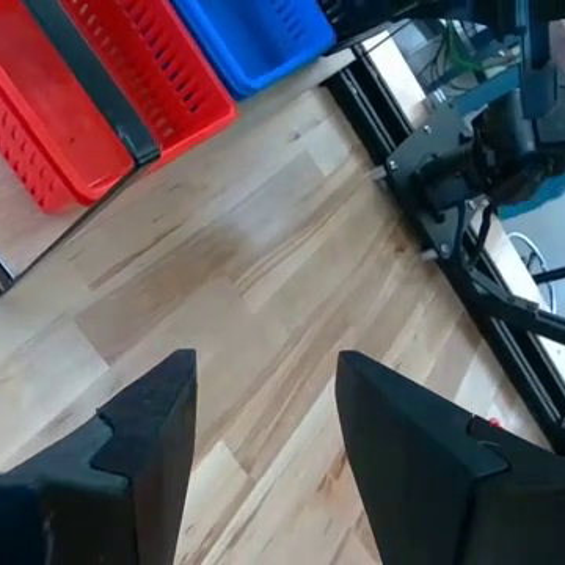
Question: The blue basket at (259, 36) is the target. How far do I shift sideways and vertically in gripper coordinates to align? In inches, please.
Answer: Move 0.4 in right and 4.0 in up.

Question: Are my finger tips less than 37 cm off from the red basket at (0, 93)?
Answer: yes

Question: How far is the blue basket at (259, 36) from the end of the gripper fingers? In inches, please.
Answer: 13.4 in in a straight line.

